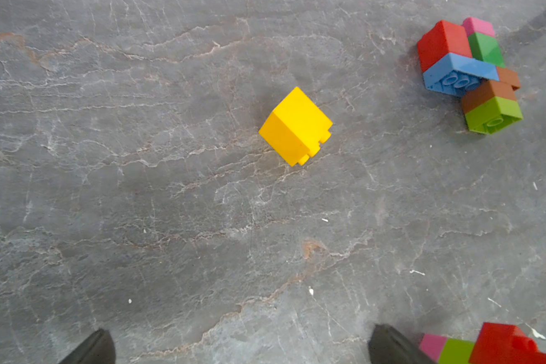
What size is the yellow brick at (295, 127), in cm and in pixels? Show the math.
Real size: about 4.3 cm
Endpoints: (275, 107), (318, 151)
Apparent size = sqrt((318 - 275)^2 + (151 - 107)^2) = 62 px
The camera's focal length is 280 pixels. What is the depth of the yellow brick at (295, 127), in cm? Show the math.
Distance = focal length * real size / apparent size = 280 * 4.3 / 62 = 19.4 cm
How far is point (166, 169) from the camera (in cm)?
19.9
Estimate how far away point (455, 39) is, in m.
0.289
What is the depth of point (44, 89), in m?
0.190
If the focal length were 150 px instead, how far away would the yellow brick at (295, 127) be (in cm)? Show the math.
Distance = focal length * real size / apparent size = 150 * 4.3 / 62 = 10.4 cm
